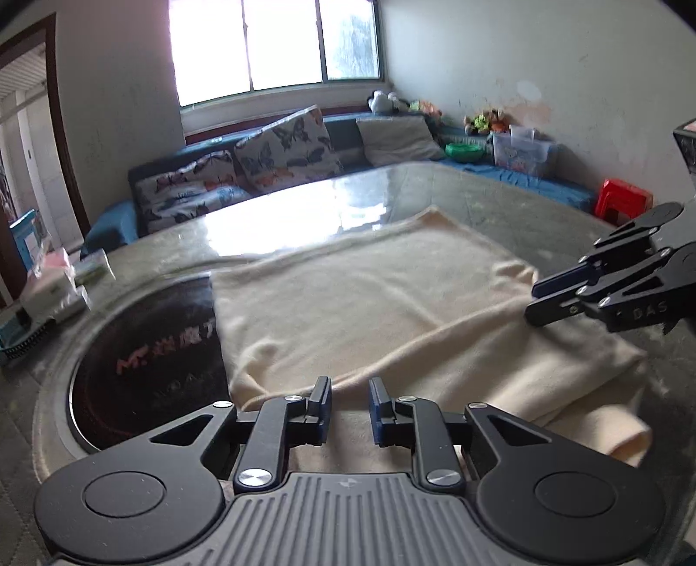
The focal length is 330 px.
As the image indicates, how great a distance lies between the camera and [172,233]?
47.3 cm

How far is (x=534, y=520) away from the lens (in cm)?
4.3

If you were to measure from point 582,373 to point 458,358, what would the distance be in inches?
3.40

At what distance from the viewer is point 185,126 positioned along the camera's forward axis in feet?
6.598

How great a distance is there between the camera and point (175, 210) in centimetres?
143.6

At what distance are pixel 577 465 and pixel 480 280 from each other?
238 mm

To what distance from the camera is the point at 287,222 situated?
1.449 feet

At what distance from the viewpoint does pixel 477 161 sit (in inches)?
76.77

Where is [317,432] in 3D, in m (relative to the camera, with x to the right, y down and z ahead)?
(-0.011, 0.041, 0.100)

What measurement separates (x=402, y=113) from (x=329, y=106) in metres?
0.752

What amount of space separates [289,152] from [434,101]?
1.539 metres

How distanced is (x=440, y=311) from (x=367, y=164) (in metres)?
2.114

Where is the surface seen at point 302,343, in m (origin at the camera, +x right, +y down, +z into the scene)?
(-0.035, 0.027, 0.233)

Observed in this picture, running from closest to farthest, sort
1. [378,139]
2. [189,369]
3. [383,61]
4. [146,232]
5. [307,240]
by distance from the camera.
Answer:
[189,369], [307,240], [146,232], [378,139], [383,61]

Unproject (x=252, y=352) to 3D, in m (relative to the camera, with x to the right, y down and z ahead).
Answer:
(-0.071, 0.033, 0.227)

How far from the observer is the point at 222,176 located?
65.44 inches

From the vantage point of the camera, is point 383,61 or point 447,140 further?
point 383,61

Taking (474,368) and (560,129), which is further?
(560,129)

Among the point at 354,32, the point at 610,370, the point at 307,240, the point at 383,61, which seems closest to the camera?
the point at 610,370

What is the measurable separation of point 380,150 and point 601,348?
219.9 centimetres

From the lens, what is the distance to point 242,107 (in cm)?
217.6

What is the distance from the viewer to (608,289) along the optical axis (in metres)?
0.144

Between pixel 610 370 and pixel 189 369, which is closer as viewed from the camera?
pixel 610 370
